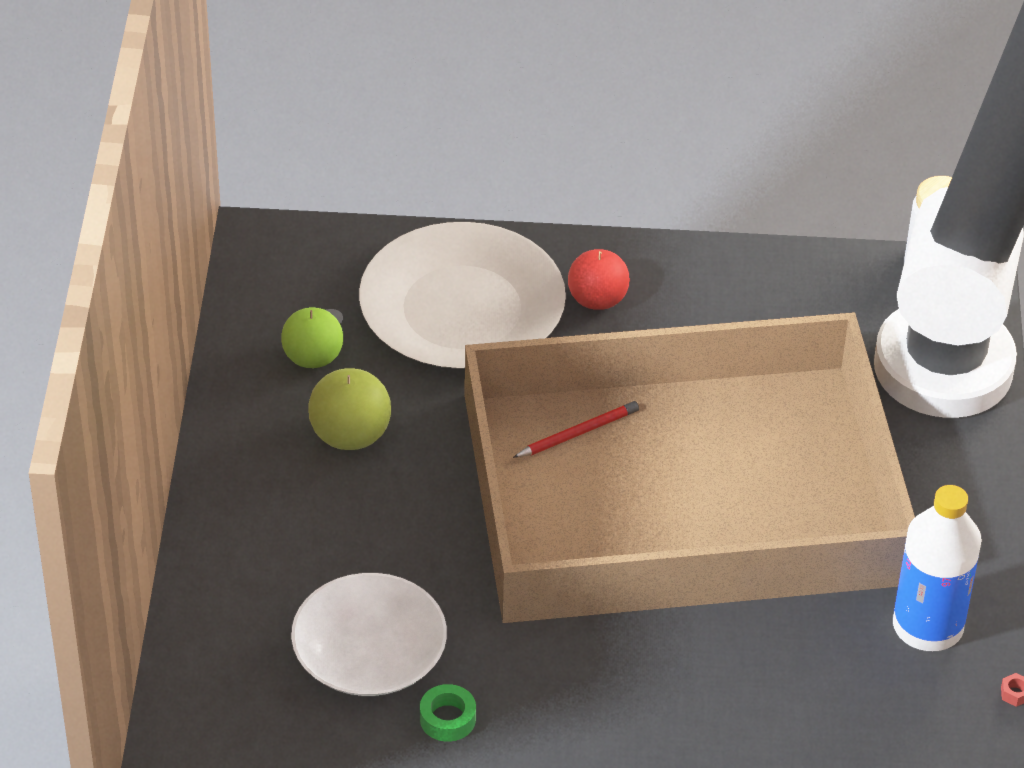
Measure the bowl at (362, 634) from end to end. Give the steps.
True size ≈ 14.5 cm
Endpoints: (292, 634), (446, 634)
Size in the image = 446 - 292 = 154 px
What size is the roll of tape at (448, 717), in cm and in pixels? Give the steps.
True size ≈ 5.6 cm
Endpoints: (448, 684), (448, 741)
Size in the image = 741 - 684 = 57 px
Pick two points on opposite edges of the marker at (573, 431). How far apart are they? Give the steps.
True size ≈ 14.3 cm
Endpoints: (513, 457), (637, 405)
Size in the image = √((637 - 513)² + (457 - 405)²) = 134 px
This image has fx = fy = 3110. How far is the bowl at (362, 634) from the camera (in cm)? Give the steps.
Depth = focal length · true size / size in the image = 3110 · 14.5 / 154 = 292.8 cm
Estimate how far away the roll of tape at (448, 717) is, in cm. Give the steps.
Depth = focal length · true size / size in the image = 3110 · 5.6 / 57 = 305.5 cm
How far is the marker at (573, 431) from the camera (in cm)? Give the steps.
Depth = focal length · true size / size in the image = 3110 · 14.3 / 134 = 331.9 cm
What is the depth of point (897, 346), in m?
3.190
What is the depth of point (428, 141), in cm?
466.9
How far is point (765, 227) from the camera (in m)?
4.554
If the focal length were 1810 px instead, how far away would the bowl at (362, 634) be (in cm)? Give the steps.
Depth = focal length · true size / size in the image = 1810 · 14.5 / 154 = 170.4 cm
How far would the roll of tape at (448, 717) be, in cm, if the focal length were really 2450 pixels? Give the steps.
Depth = focal length · true size / size in the image = 2450 · 5.6 / 57 = 240.7 cm
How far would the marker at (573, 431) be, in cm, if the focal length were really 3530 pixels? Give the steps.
Depth = focal length · true size / size in the image = 3530 · 14.3 / 134 = 376.7 cm
